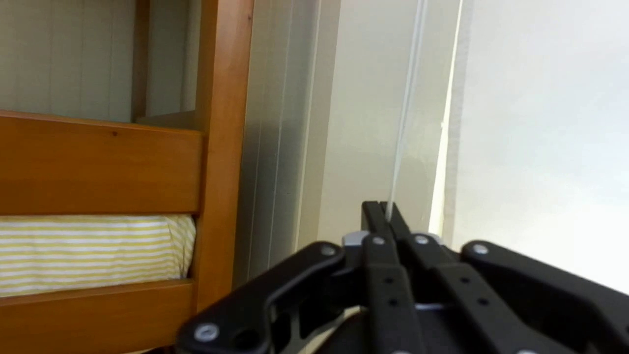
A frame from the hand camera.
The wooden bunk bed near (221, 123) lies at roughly 40.8 centimeters from the camera.
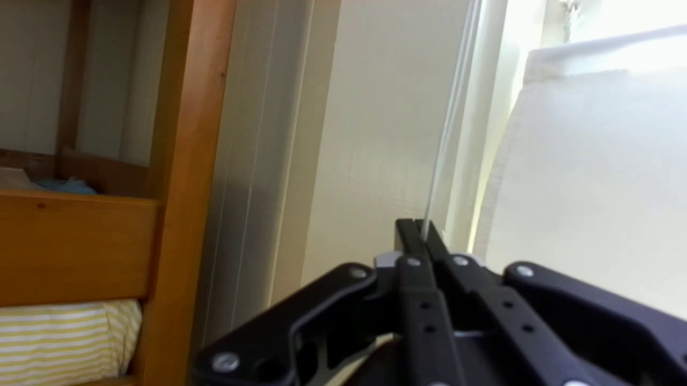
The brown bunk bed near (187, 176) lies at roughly 37.7 centimeters from the camera.
